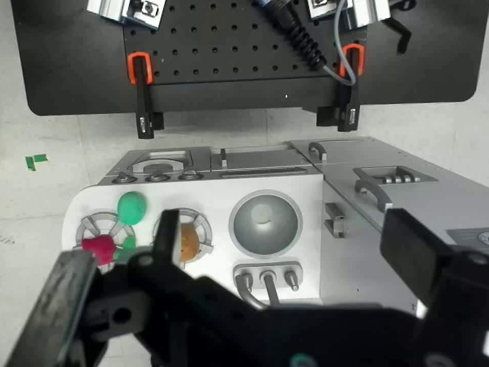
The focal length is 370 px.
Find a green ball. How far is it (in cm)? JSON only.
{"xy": [132, 204], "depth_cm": 76.3}
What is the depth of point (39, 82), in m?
0.717
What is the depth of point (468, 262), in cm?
11.5
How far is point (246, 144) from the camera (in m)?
1.239
